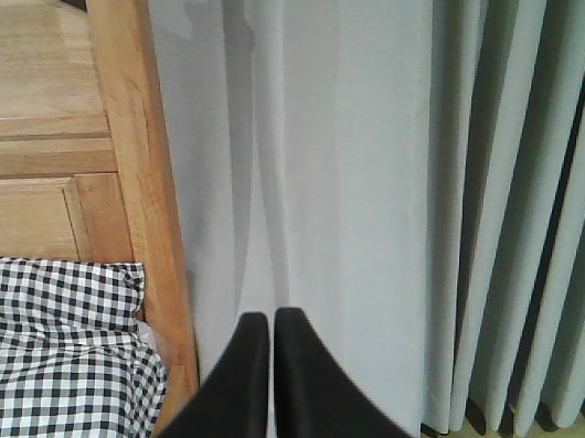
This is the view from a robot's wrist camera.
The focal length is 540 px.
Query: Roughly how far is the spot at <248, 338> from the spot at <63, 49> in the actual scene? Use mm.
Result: 702 mm
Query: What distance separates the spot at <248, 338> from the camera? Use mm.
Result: 102 mm
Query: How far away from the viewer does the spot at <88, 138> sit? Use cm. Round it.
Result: 75 cm
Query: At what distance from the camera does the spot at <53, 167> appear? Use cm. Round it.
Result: 77 cm
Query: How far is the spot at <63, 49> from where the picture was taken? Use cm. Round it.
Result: 70 cm
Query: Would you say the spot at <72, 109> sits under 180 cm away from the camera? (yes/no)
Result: Yes
